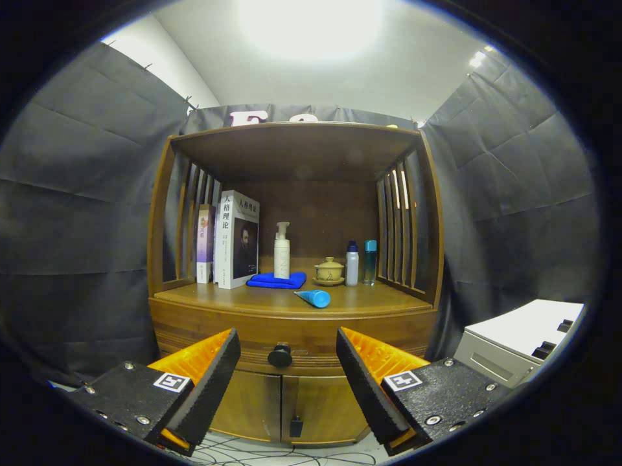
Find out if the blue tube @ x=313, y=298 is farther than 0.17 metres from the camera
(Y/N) Y.
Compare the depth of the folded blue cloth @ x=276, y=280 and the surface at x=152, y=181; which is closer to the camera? The folded blue cloth @ x=276, y=280.
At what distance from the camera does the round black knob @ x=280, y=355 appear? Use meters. 0.254 metres.
